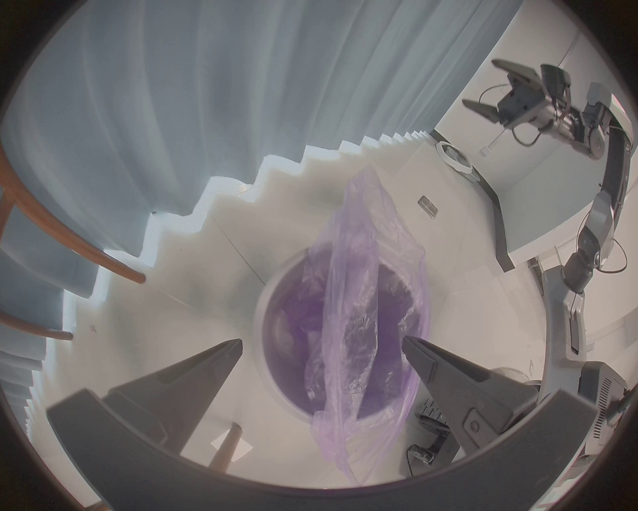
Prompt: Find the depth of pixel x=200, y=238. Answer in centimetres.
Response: Depth: 41.1 cm.

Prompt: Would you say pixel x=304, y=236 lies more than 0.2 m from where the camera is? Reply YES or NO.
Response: YES

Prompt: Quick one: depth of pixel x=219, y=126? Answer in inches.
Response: Depth: 12.4 in.

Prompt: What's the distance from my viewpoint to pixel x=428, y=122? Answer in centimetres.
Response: 111.8 cm.

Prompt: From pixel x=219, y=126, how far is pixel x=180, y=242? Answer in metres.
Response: It's about 0.311 m.

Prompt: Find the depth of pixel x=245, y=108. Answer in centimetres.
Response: Estimated at 28.1 cm.

